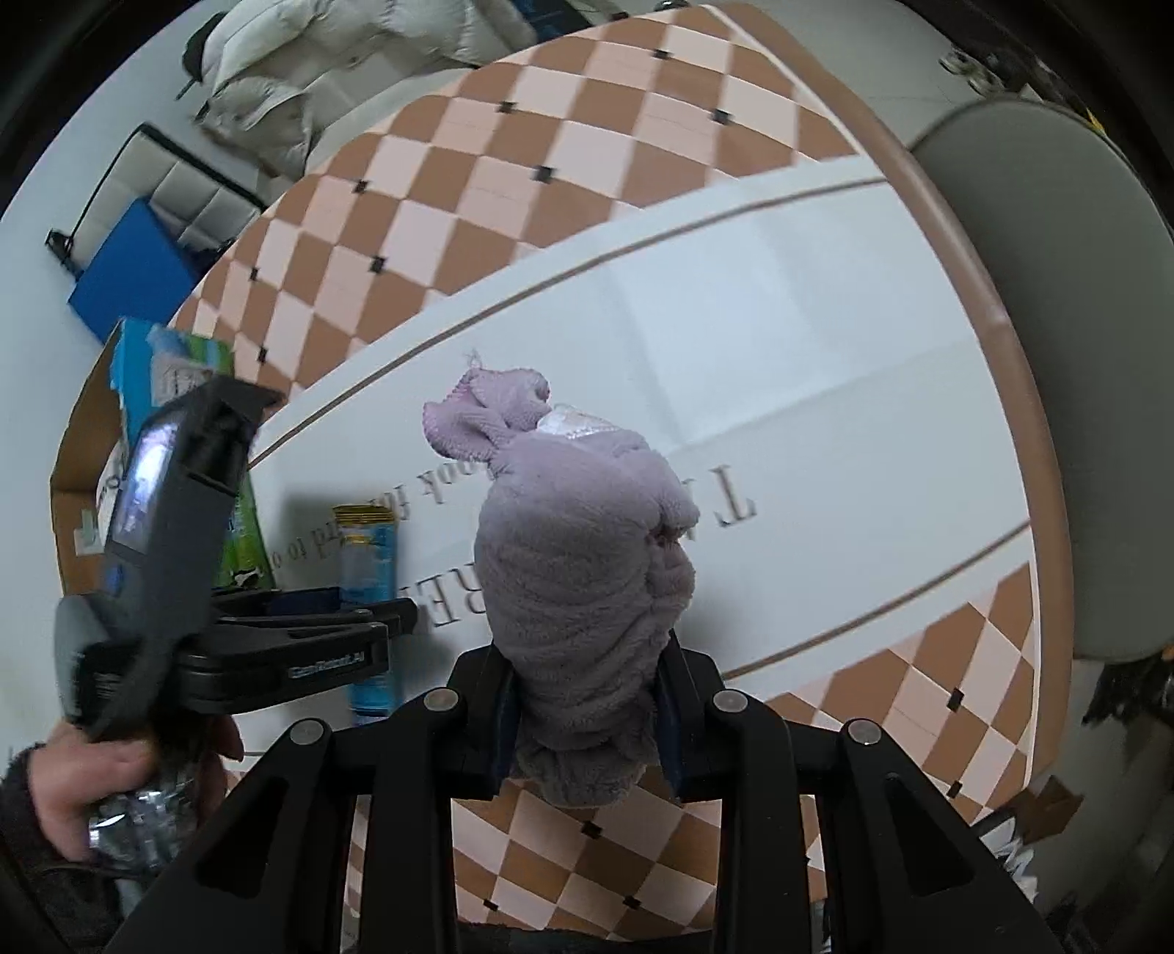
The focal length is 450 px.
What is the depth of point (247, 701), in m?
0.10
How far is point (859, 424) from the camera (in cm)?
19.3
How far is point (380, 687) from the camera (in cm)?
22.6
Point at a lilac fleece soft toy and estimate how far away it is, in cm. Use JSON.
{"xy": [579, 557], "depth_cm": 7.9}
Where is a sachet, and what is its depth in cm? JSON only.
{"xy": [370, 587], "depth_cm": 22.9}
